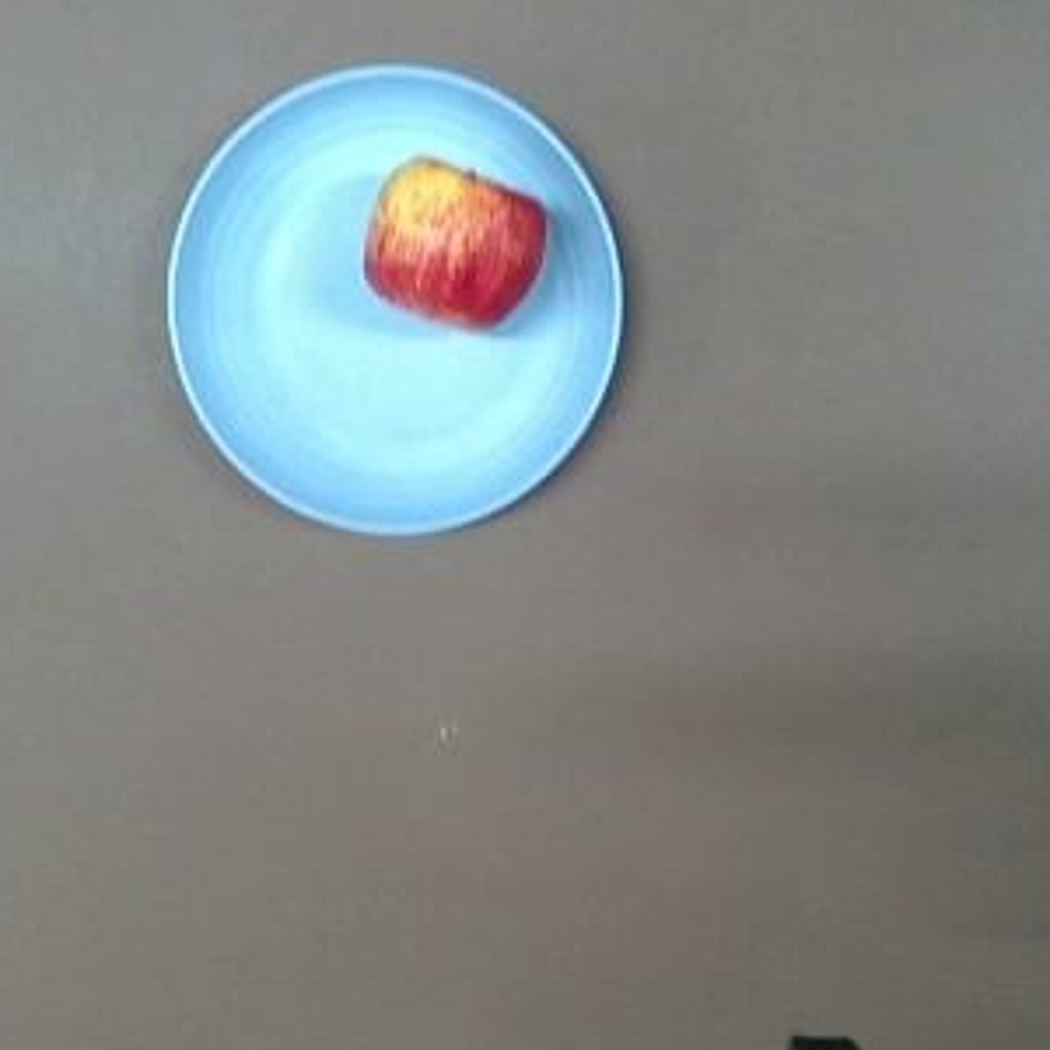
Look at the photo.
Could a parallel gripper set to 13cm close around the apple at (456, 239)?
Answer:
yes
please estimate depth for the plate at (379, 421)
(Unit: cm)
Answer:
61.9
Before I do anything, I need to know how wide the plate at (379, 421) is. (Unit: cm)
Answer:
19.9
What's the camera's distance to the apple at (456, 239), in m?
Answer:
0.540
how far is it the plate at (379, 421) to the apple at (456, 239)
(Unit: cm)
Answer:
10.7
